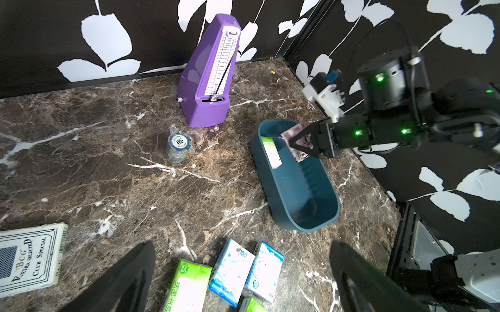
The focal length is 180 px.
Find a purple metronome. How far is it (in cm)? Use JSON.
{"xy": [204, 86], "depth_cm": 33.9}
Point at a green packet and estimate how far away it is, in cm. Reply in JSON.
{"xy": [190, 282], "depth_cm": 25.2}
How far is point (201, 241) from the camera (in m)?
0.306
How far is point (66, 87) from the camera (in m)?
0.320
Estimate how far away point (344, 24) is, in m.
0.611
